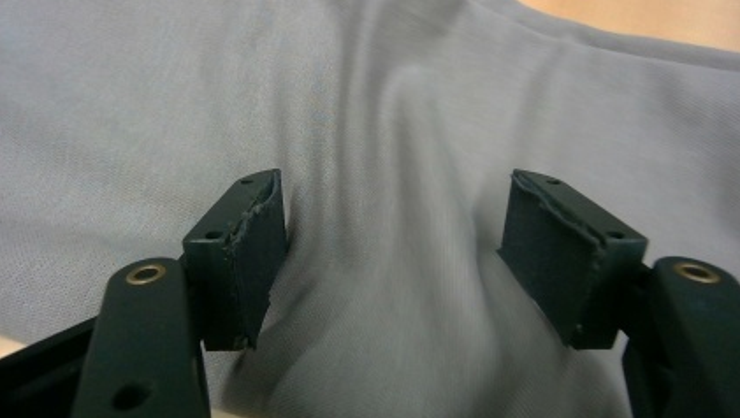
What's the depth to the spot at pixel (x=123, y=65) (inches)? Number only. 5.8
closest to cam between the spot at pixel (x=143, y=264) and the grey pants at (x=176, y=104)? spot at pixel (x=143, y=264)
I'd like to know the distance between the spot at pixel (x=143, y=264) and the grey pants at (x=176, y=104). Measure in inches. Number only. 3.6
Camera distance of the spot at pixel (x=477, y=93) (inches)? Number only. 5.9
From where this photo was taken, how far away is the spot at pixel (x=37, y=72) (inches)? Number only. 5.7
please estimate depth for the spot at pixel (x=491, y=187)
Measure in inches. Number only. 5.5
